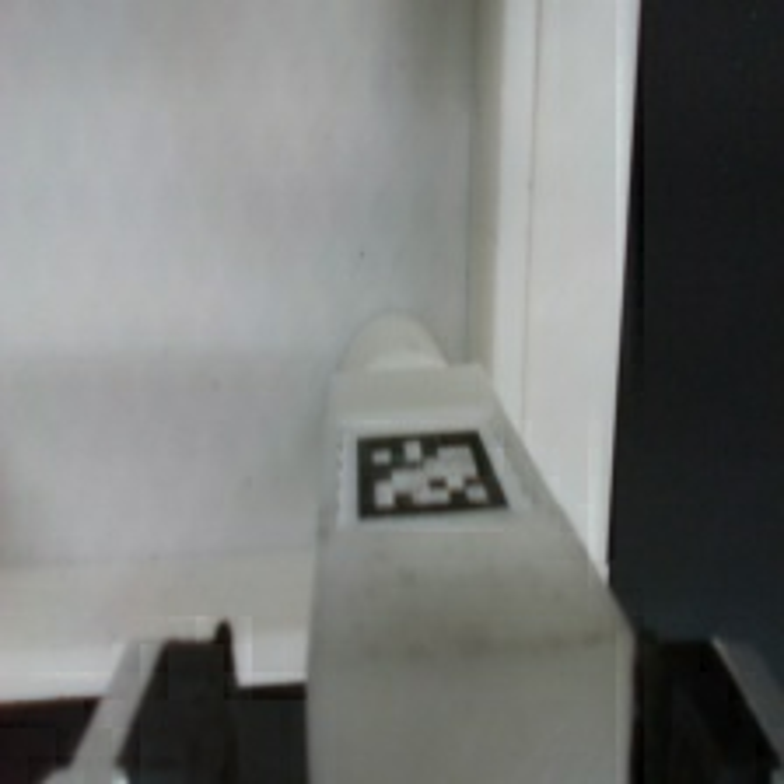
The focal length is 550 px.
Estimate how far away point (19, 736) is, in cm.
14.7
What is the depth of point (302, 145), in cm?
13.4
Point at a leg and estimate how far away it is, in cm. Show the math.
Position in the image: (439, 579)
Opposite edges: (320, 549), (582, 549)
Size in pixels = 582 - 320 = 262 px
True size ≈ 3.2 cm
Depth = focal length × true size / size in pixels = 550 × 3.2 / 262 = 6.7 cm
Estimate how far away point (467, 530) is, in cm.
7.0
